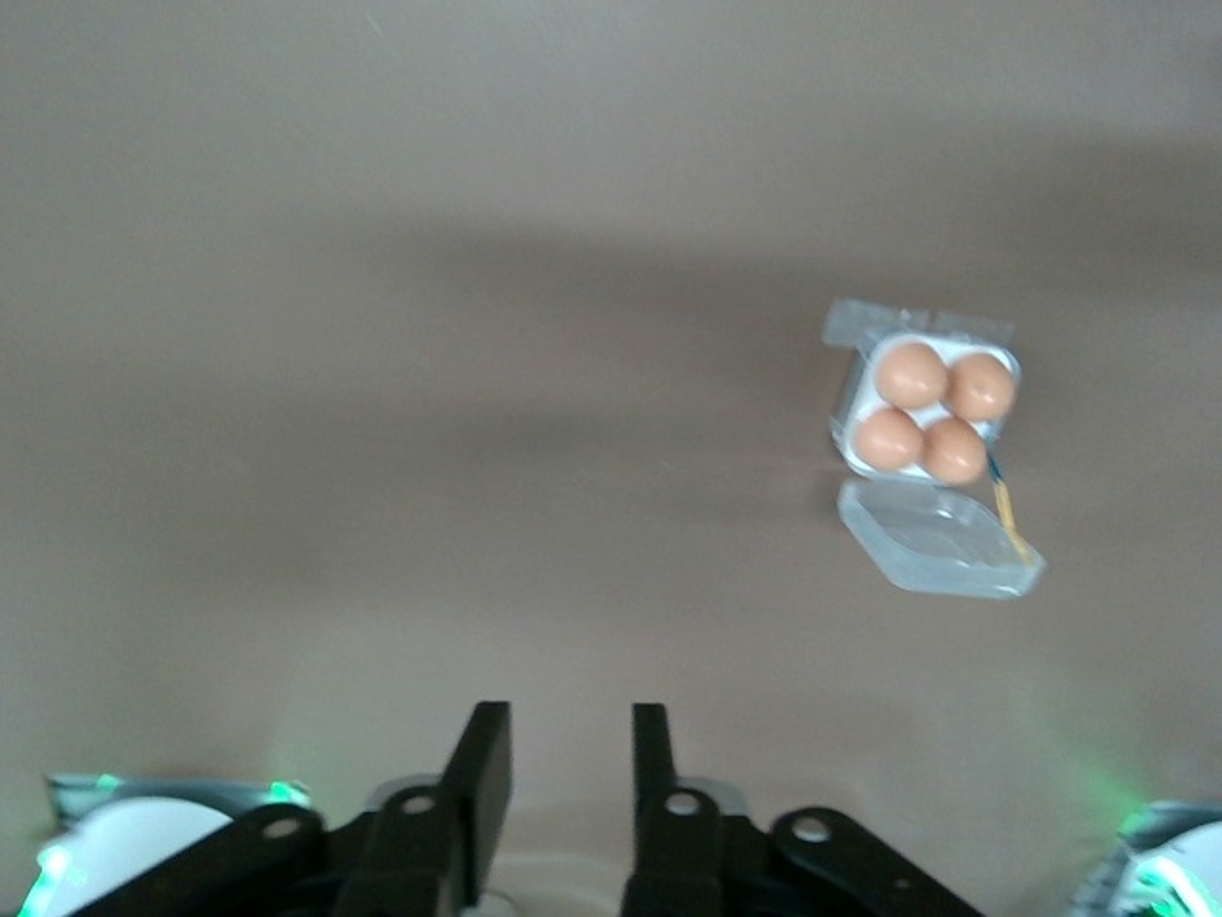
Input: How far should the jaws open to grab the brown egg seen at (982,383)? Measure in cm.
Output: about 3.9 centimeters
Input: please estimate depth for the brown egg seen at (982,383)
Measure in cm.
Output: about 45.8 centimeters
